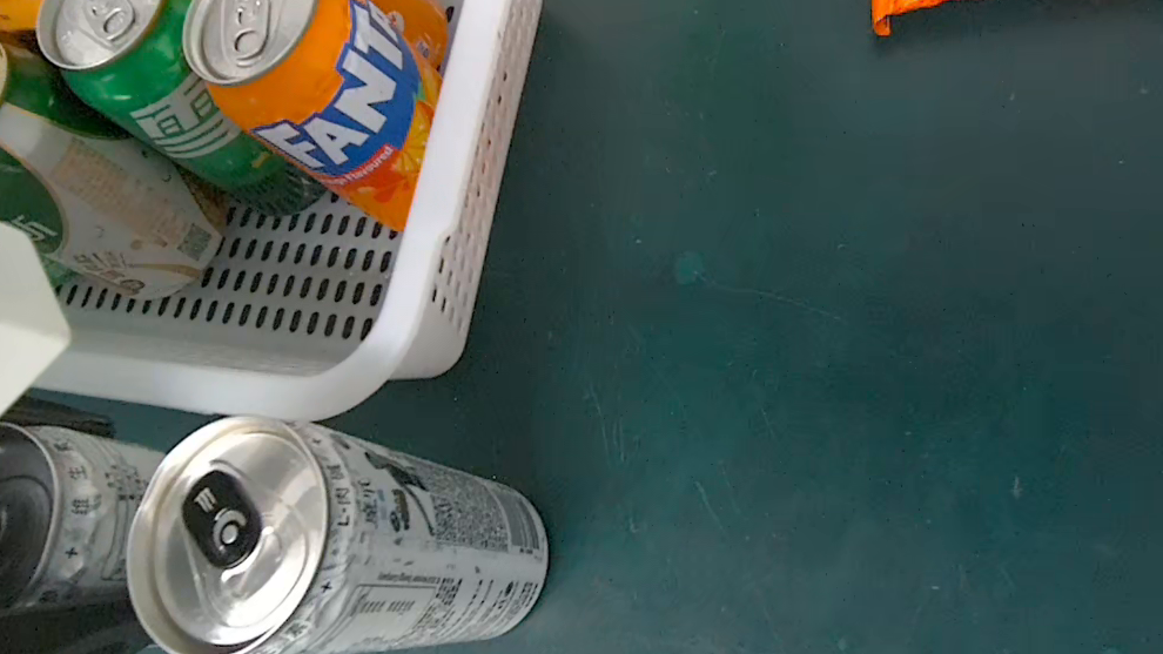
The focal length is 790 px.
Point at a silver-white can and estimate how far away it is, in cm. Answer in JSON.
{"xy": [308, 541], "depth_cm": 18.9}
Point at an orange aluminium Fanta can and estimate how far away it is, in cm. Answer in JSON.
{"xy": [301, 56], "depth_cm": 27.1}
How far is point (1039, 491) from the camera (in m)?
0.297
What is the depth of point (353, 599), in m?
0.200
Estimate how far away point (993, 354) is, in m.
0.315
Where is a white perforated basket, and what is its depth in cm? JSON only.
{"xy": [324, 307], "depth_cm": 37.7}
